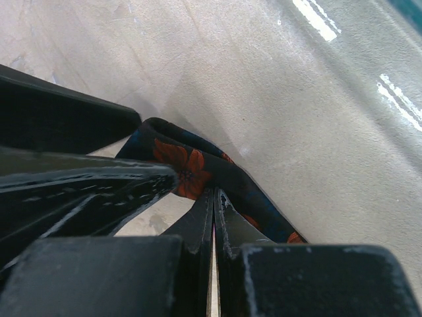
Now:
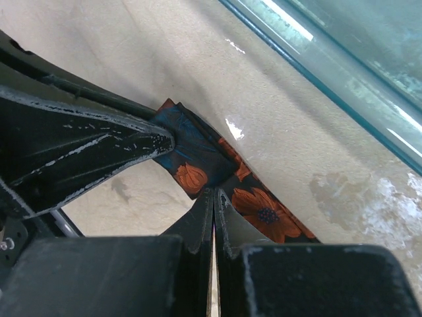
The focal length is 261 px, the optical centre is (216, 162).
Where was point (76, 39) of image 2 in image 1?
[120, 45]
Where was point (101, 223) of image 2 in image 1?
hidden
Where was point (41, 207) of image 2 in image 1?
moved
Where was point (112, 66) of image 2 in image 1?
[163, 83]
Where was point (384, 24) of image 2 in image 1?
out of view
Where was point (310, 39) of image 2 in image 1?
out of view
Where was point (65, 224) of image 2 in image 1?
hidden
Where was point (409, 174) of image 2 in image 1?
out of view
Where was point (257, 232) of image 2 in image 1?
on the gripper
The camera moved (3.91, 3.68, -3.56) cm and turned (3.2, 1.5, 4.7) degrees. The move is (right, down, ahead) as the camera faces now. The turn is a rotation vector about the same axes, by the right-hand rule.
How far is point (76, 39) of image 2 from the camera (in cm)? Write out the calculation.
Match in image 1: (120, 45)
Lens distortion: small
With the camera's turn undone = (120, 45) rotated by (-3.2, -1.5, -4.7) degrees = (106, 69)
Disparity in x = 106 − 76 = 30 px
Pixels from centre = 106 − 216 = -110 px
Depth = (focal length × move right − pixels from centre × move ahead) / disparity = (261 × 3.91 − (-110) × (-3.56)) / 30 = (1020.51 − 391.6) / 30 = 628.91 / 30 = 21.0 cm
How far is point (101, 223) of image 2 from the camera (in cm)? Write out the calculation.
Match in image 1: hidden, so can't triangulate
Estimated depth ≈ 23.2 cm
